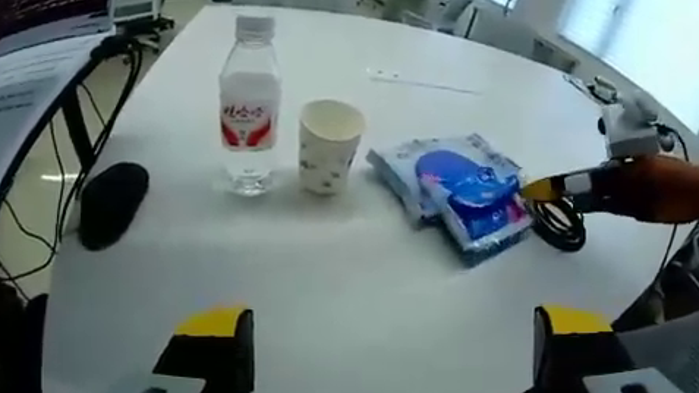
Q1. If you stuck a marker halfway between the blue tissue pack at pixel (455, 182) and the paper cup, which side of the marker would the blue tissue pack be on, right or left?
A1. Right

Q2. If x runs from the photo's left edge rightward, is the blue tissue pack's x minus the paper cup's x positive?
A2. Yes

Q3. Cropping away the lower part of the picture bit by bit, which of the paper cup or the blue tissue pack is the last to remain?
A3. The paper cup

